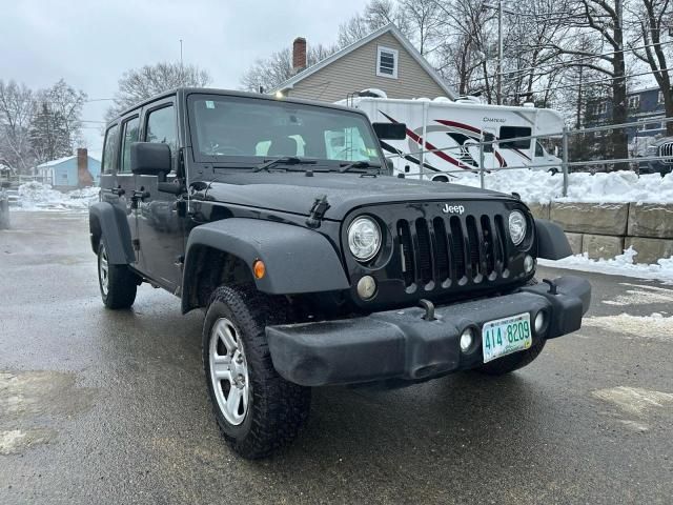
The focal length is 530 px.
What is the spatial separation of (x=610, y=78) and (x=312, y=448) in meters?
24.9

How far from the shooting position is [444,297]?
2.62m

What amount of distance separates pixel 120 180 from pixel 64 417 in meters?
2.45

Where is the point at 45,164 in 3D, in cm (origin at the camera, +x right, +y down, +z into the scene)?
(-2793, -844, 5100)

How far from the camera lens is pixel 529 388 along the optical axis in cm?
339

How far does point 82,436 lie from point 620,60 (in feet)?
88.8

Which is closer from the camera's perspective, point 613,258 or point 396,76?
point 613,258

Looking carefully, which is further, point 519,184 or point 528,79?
point 528,79

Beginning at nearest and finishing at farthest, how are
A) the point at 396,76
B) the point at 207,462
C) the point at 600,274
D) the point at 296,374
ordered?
the point at 296,374
the point at 207,462
the point at 600,274
the point at 396,76

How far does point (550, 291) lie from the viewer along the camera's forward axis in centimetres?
279

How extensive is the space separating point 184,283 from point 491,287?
169 centimetres

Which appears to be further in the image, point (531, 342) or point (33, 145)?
point (33, 145)

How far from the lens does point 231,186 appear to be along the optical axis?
119 inches

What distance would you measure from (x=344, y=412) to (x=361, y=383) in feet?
2.66

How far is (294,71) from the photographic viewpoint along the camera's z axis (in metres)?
24.9

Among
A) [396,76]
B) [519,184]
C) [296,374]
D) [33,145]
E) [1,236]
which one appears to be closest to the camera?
[296,374]

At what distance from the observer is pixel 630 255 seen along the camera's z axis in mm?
7688

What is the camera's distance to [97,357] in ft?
13.2

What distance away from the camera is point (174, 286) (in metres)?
3.70

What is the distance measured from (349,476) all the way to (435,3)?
33.4 metres

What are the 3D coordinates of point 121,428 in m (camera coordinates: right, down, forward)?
(-1.16, 0.95, 2.85)

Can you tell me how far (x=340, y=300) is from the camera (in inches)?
92.5

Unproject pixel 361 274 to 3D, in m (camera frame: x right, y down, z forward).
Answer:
(0.11, 0.09, 2.31)
